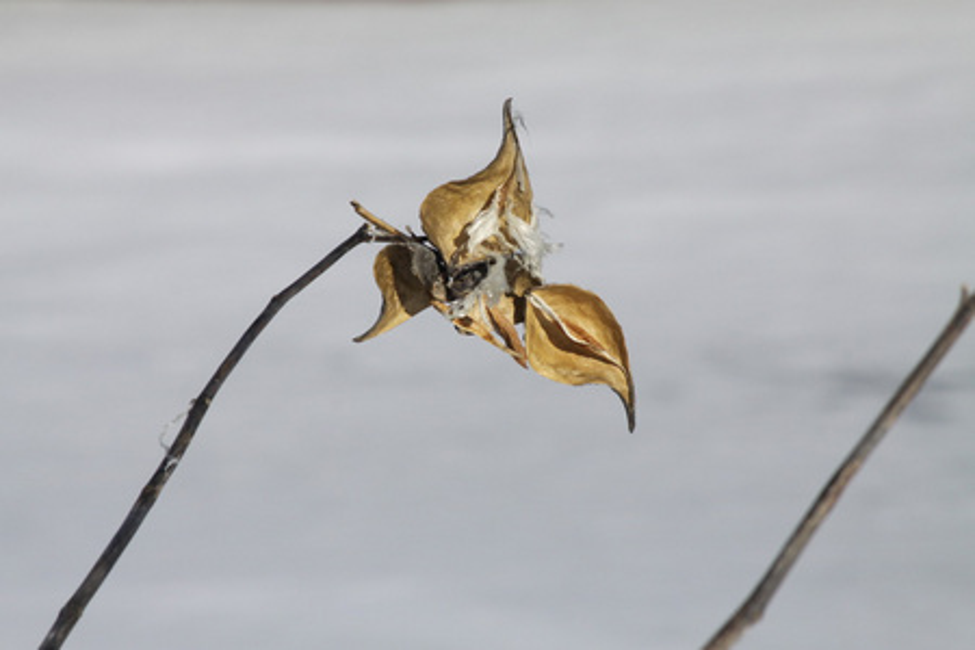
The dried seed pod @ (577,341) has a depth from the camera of 98.1 centimetres.
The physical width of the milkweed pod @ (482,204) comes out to 4.4 centimetres.
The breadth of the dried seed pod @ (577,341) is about 4.6 centimetres.
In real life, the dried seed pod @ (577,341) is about 8.3 centimetres long.
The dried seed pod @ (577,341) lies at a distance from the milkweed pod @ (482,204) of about 8.2 centimetres.
